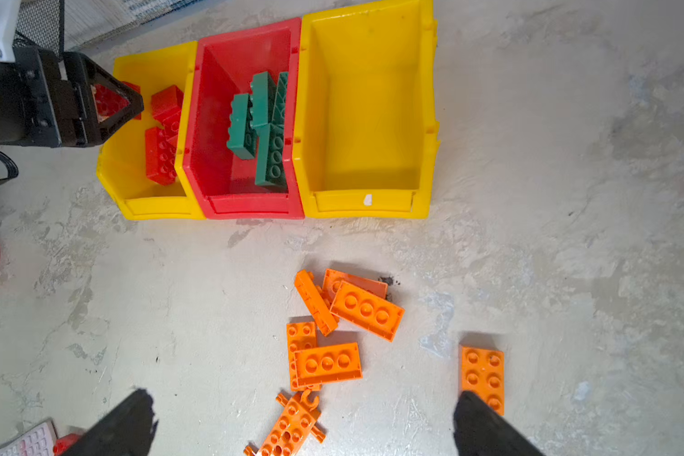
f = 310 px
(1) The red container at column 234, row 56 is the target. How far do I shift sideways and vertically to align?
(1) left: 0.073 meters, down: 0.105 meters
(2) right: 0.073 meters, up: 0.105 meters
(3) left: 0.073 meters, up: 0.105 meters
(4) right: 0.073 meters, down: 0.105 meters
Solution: (3) left: 0.073 meters, up: 0.105 meters
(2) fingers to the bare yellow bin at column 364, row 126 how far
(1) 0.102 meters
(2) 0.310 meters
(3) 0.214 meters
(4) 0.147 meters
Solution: (2) 0.310 meters
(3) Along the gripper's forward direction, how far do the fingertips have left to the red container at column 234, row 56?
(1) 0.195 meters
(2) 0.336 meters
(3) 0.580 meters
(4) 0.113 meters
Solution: (2) 0.336 meters
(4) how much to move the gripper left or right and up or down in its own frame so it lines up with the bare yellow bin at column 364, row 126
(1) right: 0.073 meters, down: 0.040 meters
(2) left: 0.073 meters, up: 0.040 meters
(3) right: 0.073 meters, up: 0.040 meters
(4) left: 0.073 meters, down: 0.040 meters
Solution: (3) right: 0.073 meters, up: 0.040 meters
